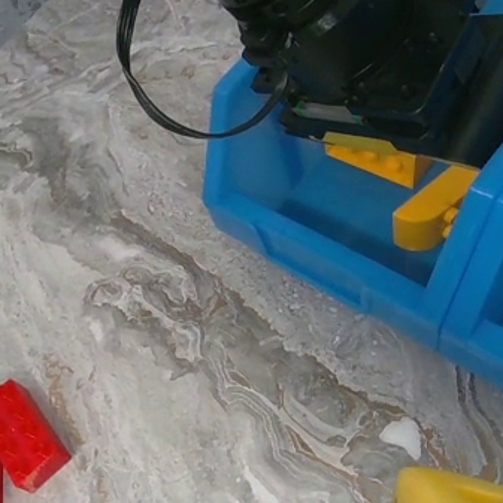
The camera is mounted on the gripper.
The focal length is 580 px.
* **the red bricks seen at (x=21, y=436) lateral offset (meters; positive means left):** 0.098
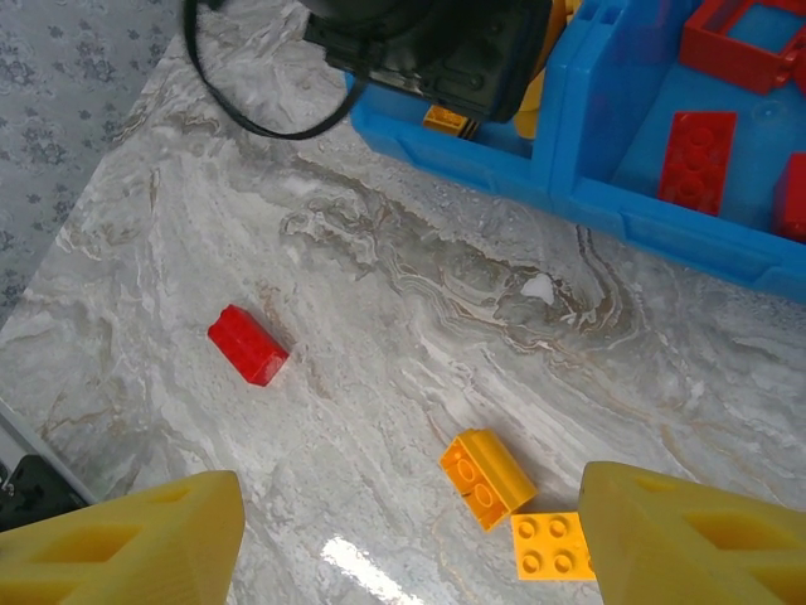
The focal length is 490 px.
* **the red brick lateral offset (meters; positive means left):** 0.117
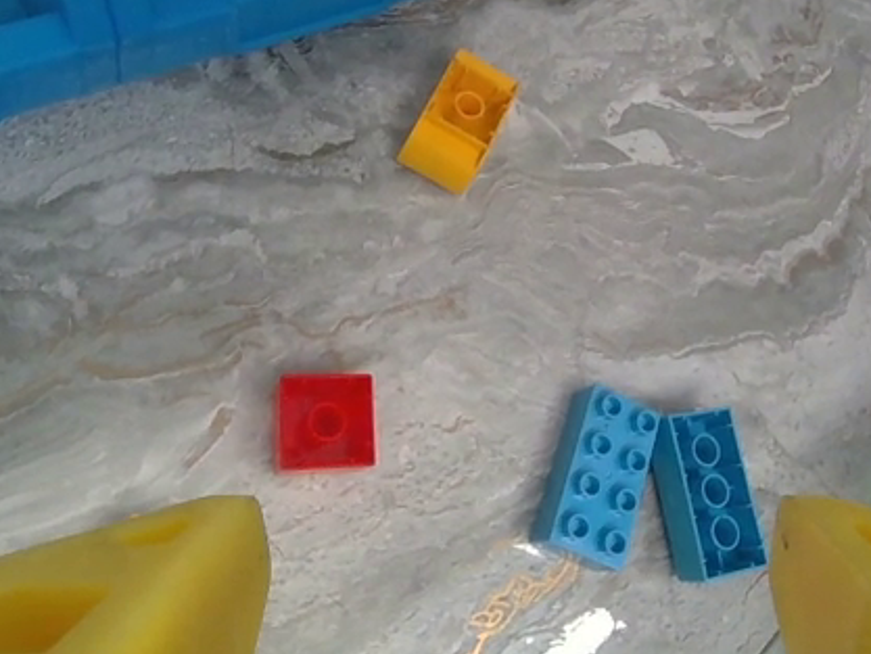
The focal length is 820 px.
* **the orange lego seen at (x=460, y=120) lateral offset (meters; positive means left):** 0.024
